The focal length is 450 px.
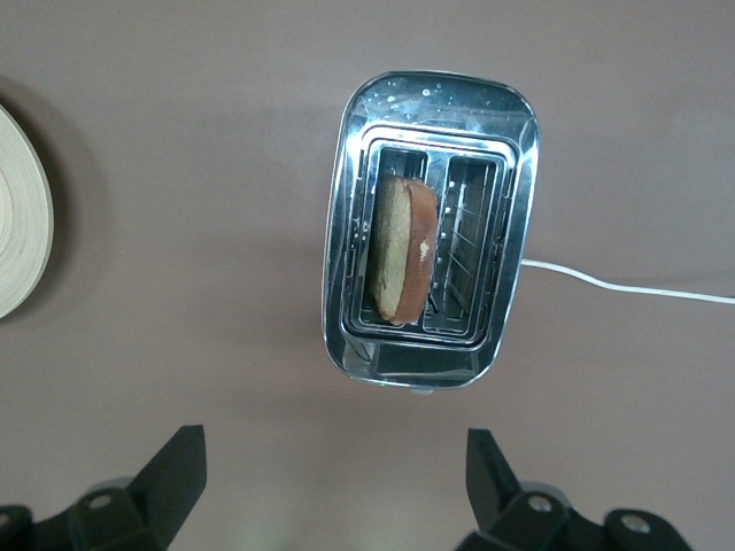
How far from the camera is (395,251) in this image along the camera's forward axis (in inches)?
12.84

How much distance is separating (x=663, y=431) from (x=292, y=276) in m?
0.530

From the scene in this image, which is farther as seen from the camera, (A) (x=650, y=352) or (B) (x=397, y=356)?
(A) (x=650, y=352)

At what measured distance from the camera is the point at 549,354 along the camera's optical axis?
1.846 feet

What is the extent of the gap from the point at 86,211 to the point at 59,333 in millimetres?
163

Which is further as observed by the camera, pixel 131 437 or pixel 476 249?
pixel 131 437

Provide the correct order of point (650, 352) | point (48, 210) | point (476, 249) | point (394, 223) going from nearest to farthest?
point (394, 223) < point (476, 249) < point (48, 210) < point (650, 352)

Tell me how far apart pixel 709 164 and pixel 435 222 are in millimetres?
418

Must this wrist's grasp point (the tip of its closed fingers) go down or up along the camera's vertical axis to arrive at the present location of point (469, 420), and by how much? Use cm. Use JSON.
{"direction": "down", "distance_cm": 12.9}

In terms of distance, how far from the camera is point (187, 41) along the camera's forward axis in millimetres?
476

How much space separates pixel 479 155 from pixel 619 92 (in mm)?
278

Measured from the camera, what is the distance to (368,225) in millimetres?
344

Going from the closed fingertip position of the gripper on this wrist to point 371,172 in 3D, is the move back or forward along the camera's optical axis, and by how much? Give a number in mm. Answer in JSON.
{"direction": "forward", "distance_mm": 170}

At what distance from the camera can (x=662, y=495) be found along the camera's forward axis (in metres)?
0.612

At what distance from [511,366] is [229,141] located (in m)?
0.438

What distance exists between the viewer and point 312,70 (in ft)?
1.585

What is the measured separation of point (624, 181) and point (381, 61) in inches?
12.20

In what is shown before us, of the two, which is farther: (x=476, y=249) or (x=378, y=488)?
(x=378, y=488)

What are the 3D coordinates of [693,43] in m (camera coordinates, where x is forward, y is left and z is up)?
(0.478, -0.350, 0.254)

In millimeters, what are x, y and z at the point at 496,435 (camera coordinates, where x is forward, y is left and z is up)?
(590, -168, -211)

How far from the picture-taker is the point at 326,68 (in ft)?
1.583

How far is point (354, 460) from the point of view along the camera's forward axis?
0.598m

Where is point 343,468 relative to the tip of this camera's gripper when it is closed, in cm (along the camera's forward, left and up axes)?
(43.7, 2.5, -20.0)

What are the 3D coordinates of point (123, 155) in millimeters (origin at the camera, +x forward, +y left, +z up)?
(503, 282, 139)

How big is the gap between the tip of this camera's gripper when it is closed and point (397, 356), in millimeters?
204

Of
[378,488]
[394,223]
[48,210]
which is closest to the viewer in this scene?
[394,223]

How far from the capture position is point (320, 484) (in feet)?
1.992
